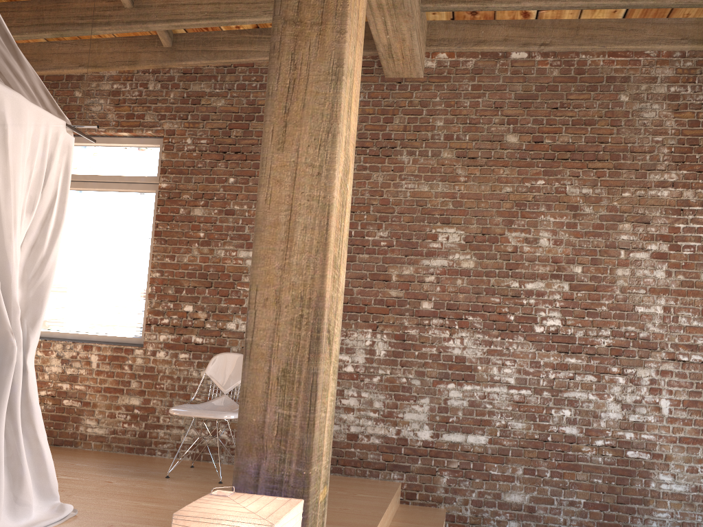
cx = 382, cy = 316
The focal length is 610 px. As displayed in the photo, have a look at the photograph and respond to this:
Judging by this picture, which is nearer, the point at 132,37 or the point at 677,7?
the point at 677,7

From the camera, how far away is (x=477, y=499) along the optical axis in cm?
455

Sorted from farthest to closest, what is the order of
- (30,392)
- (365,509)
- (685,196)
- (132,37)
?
1. (132,37)
2. (685,196)
3. (365,509)
4. (30,392)

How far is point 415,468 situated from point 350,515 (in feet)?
3.57

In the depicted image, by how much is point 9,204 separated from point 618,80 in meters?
4.14

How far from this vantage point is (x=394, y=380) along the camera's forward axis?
15.4ft

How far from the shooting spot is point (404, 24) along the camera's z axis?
3929mm

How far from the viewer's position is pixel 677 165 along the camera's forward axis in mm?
4486

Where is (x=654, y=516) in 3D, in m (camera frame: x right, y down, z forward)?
(1.97, 1.44, 4.36)

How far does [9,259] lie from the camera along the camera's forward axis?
2882mm

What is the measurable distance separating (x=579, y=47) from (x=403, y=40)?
1435mm

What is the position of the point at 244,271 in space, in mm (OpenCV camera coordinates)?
(-1118, -363, 4936)

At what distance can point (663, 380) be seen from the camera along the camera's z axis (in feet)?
14.5

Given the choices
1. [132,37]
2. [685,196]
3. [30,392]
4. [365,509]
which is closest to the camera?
[30,392]

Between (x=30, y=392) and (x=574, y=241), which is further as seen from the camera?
(x=574, y=241)

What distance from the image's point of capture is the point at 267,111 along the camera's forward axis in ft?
7.18

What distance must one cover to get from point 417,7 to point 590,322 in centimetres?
253

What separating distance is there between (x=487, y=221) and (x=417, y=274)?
67cm

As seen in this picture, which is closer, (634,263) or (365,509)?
(365,509)

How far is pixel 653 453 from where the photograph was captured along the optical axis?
438 cm

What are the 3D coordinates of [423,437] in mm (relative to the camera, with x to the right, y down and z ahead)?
(322, 931, 4634)

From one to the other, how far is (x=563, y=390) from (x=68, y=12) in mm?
4705

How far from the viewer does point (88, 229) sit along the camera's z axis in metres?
5.26
